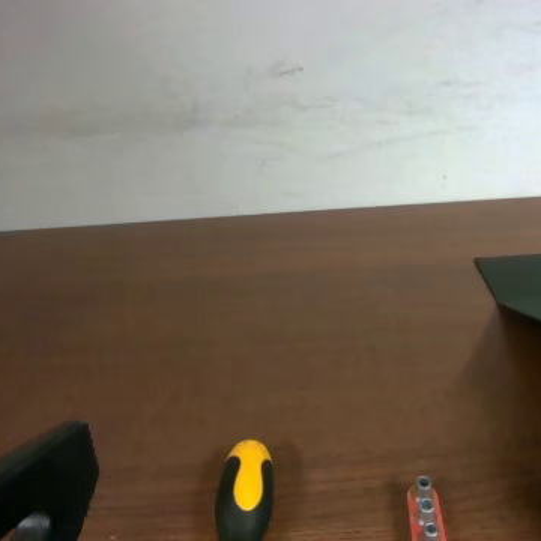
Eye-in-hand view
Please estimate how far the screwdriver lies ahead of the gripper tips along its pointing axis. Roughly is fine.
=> 10 centimeters.
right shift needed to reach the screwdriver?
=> Nope.
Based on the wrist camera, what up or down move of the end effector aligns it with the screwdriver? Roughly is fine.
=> Down by 14 centimeters.
